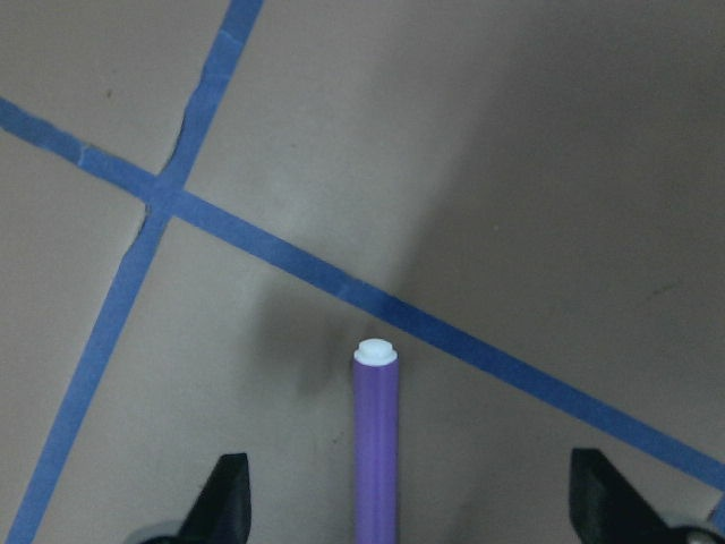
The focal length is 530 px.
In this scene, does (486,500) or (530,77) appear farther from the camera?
(486,500)

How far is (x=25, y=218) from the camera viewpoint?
0.620 ft

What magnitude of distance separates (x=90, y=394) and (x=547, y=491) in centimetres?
18.0

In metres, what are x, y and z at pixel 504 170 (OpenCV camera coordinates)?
(0.048, -0.036, 0.181)

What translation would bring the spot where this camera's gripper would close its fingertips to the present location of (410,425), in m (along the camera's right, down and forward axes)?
(0.005, 0.000, 0.040)

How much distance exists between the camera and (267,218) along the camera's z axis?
18.6 centimetres

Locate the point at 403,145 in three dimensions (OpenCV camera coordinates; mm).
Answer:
(13, -44, 180)

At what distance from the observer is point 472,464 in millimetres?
202

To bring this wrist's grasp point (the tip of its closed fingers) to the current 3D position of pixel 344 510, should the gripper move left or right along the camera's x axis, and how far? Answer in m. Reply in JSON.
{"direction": "left", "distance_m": 0.021}

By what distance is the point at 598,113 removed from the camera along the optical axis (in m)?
0.18

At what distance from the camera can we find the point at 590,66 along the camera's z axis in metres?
0.17

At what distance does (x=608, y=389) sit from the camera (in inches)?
7.66

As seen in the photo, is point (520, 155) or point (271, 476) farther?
point (271, 476)

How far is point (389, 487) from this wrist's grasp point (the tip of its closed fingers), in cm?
4.3

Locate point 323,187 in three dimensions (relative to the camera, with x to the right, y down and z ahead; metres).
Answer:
(-0.015, -0.030, 0.184)

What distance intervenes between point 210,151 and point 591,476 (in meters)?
0.15

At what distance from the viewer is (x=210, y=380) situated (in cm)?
19.9

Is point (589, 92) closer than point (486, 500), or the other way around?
point (589, 92)

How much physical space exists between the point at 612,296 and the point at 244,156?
0.457ft

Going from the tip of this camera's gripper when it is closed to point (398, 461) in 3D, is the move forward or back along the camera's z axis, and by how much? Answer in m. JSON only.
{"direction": "forward", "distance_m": 0.043}

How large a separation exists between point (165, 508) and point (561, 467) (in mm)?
156

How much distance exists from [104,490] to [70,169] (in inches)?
4.93

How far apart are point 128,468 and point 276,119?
0.15 meters

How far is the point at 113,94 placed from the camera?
180 millimetres

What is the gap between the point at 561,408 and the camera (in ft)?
0.65
